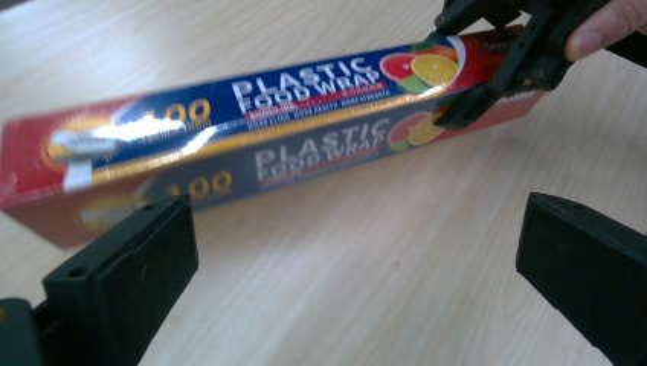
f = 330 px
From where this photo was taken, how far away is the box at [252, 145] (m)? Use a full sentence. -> The scene depth at the box at [252, 145] is 0.174 meters.
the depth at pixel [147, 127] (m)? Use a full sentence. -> Seen from the camera, pixel [147, 127] lies at a depth of 0.167 meters.
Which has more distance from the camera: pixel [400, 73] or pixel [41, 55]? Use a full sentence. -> Between pixel [41, 55] and pixel [400, 73], the greater distance from the camera belongs to pixel [41, 55].
